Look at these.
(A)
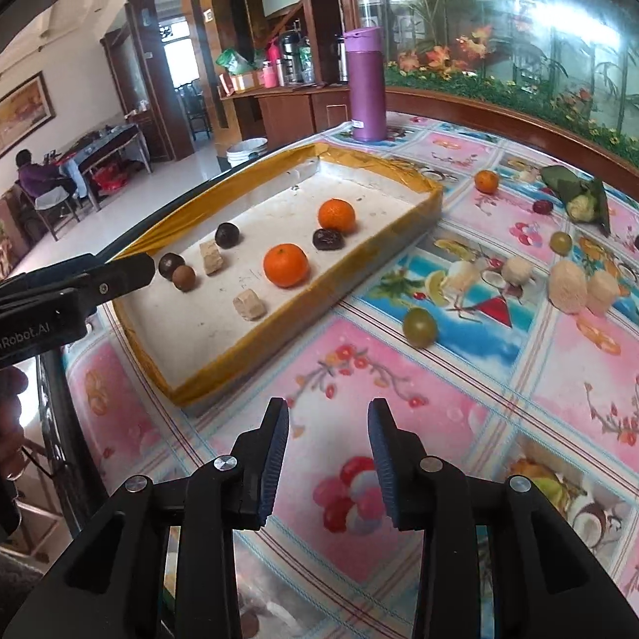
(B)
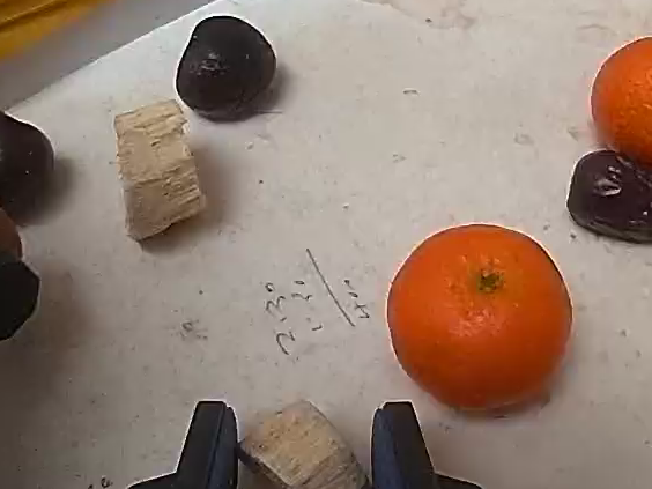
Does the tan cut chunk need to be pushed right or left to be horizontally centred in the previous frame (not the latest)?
Left
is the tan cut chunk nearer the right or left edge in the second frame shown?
Left
